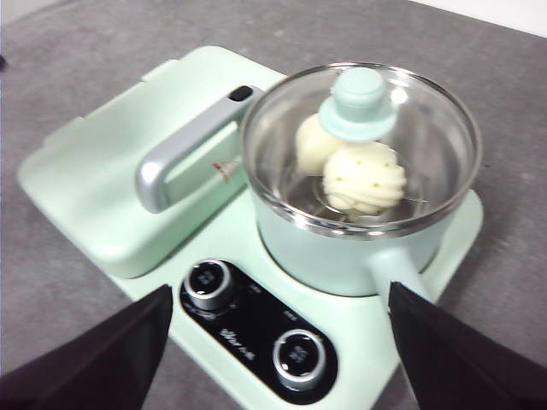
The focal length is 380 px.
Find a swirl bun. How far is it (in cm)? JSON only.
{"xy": [367, 179], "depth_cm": 25.9}
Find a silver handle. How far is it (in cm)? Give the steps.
Location: (184, 145)
Edges: (140, 201), (228, 93)
Apparent span = sqrt((228 - 140)^2 + (201 - 93)^2) = 139 px
True span ≈ 11.5 cm
Depth = focal length * true span / apparent span = 380 * 11.5 / 139 = 31.4 cm
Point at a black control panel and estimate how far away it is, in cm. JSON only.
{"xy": [257, 328], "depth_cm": 27.5}
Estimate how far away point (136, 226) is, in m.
0.296
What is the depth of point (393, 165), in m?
0.264
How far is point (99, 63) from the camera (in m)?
0.598
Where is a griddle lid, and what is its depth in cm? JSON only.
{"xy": [112, 183], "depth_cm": 32.4}
